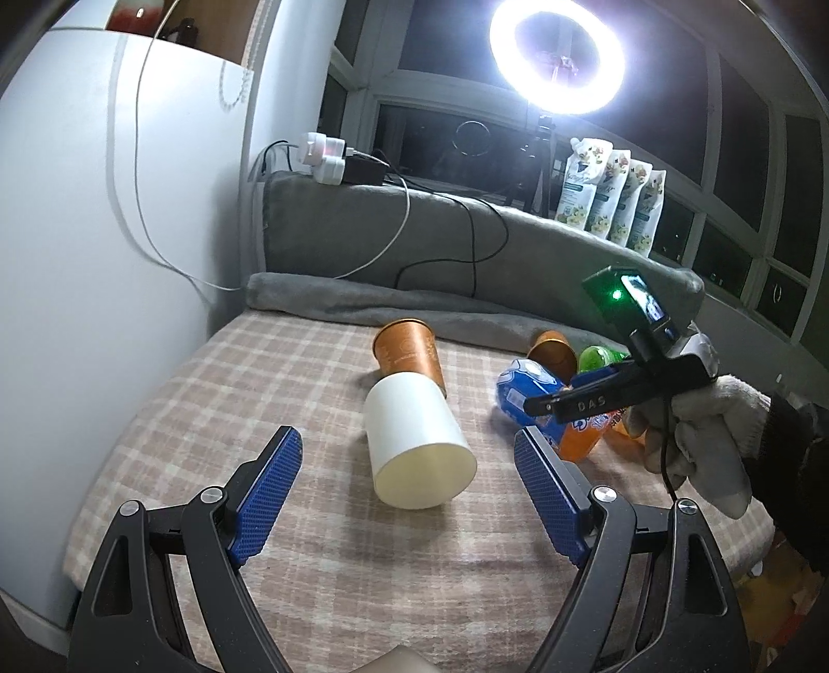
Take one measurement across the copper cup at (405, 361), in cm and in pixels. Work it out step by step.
True size ≈ 6.0 cm
Endpoints: (380, 367), (437, 354)
Size in pixels = √((437 − 380)² + (367 − 354)²) = 58 px
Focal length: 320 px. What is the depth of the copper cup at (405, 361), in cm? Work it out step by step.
Depth = focal length × true size / size in pixels = 320 × 6.0 / 58 = 33.1 cm
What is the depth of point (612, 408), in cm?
19.1
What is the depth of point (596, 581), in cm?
4.3
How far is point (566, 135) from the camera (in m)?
0.937
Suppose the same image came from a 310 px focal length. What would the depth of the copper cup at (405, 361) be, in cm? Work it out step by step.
Depth = focal length × true size / size in pixels = 310 × 6.0 / 58 = 32.1 cm
